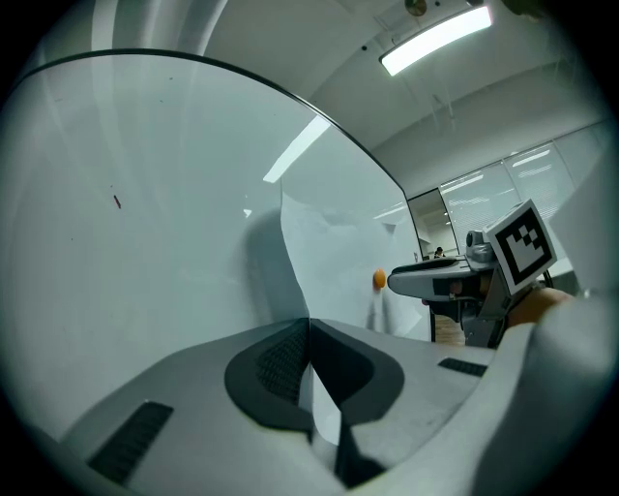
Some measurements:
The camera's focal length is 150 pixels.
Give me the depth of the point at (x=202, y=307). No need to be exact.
Estimated at 7 centimetres.
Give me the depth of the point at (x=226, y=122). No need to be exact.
Estimated at 10 centimetres.
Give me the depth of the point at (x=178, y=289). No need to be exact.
Estimated at 6 centimetres.
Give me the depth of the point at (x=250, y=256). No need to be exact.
Estimated at 10 centimetres.
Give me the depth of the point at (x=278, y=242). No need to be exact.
Estimated at 11 centimetres.
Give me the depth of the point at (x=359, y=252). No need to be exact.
Estimated at 19 centimetres.
